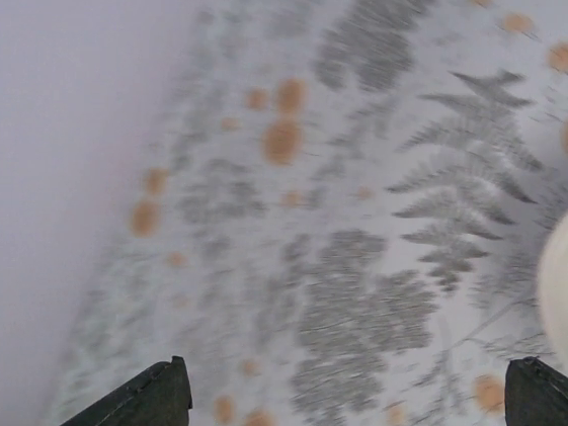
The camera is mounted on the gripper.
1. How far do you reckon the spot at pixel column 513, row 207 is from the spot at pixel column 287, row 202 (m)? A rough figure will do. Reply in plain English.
The vector from the spot at pixel column 513, row 207 to the spot at pixel column 287, row 202 has a length of 0.18m.
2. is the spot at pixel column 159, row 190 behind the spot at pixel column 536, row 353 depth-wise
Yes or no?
Yes.
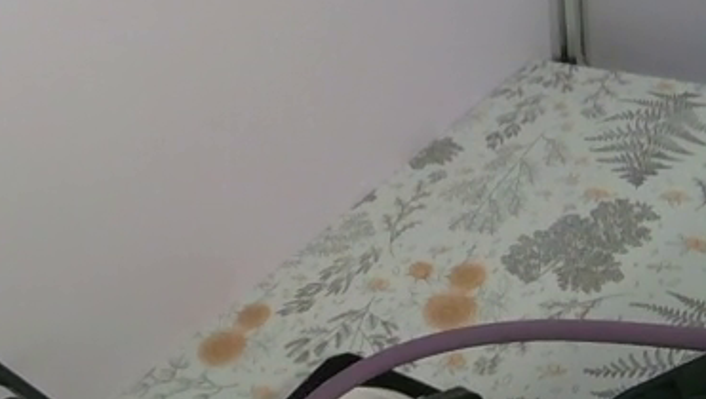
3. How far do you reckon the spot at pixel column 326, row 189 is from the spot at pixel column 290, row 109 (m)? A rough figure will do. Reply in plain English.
The vector from the spot at pixel column 326, row 189 to the spot at pixel column 290, row 109 has a length of 0.09m.
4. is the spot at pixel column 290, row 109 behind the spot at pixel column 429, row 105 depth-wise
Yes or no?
No.
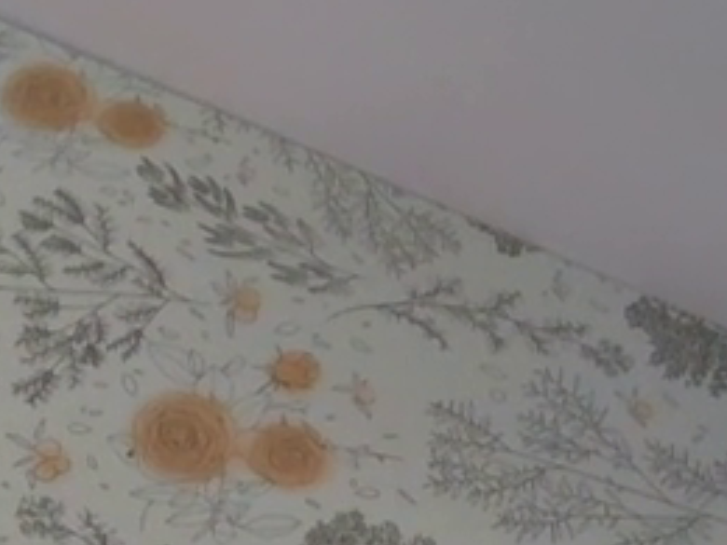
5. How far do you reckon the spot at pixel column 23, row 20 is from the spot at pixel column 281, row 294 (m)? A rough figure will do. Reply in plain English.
The vector from the spot at pixel column 23, row 20 to the spot at pixel column 281, row 294 has a length of 0.18m.
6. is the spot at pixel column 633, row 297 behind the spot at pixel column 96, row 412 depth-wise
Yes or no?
Yes.
